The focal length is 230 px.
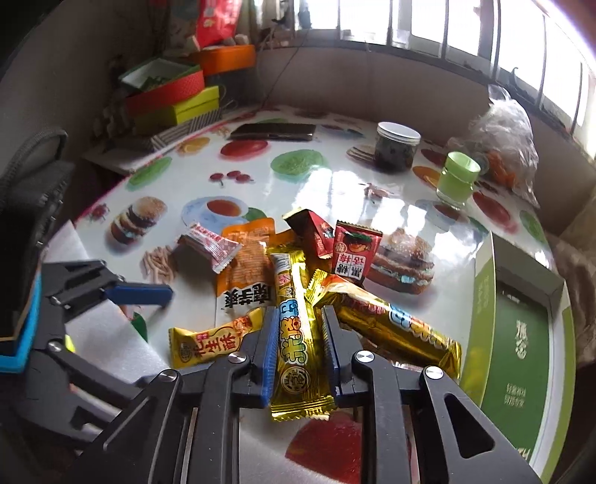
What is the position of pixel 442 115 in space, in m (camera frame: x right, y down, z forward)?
(0.356, -0.337, 0.401)

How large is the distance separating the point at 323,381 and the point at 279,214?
18.2 centimetres

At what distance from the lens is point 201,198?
26.6 centimetres

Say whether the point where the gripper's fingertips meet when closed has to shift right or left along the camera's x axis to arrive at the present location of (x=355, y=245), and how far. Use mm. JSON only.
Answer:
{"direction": "right", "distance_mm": 43}

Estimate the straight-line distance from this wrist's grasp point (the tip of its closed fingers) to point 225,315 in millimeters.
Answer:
68

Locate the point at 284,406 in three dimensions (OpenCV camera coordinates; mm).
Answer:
(-6, 70, 88)

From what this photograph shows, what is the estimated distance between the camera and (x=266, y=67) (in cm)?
52.0

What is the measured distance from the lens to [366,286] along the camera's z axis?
18.3cm

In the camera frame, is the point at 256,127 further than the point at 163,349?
Yes

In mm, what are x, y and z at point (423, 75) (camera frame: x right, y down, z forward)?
(306, -430, 364)

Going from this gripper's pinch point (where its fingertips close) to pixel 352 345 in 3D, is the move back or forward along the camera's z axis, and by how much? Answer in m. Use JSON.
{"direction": "back", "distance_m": 0.043}

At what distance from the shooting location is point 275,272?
0.159m

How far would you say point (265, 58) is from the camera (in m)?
0.500

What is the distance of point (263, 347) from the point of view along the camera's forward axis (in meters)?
0.086

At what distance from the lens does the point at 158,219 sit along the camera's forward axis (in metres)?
0.244

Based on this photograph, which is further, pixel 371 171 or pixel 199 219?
pixel 371 171

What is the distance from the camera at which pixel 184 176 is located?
0.309 metres

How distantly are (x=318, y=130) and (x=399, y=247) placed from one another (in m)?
0.332

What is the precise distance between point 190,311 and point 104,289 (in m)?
0.074

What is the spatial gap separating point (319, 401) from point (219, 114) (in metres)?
0.657

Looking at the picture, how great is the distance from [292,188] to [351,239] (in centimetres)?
13.4

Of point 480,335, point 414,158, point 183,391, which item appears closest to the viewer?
point 183,391

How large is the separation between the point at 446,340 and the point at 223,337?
15.1 cm

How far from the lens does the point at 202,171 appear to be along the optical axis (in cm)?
31.5

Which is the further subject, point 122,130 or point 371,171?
point 122,130

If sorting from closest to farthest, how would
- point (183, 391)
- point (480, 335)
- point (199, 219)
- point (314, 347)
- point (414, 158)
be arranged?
point (183, 391) < point (314, 347) < point (480, 335) < point (199, 219) < point (414, 158)

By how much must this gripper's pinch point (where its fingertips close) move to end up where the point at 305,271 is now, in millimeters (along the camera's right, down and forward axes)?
(5, -24, 27)
